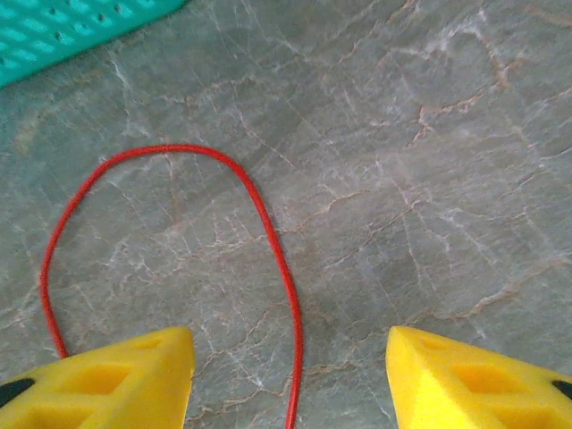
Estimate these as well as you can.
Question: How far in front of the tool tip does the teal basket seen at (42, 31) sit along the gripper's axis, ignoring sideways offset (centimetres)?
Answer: 9.3 cm

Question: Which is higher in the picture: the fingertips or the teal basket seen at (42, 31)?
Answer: the teal basket seen at (42, 31)

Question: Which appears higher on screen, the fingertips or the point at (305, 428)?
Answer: the fingertips

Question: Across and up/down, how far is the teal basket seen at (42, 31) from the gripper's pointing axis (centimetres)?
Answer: 10.3 cm left, then 7.7 cm up

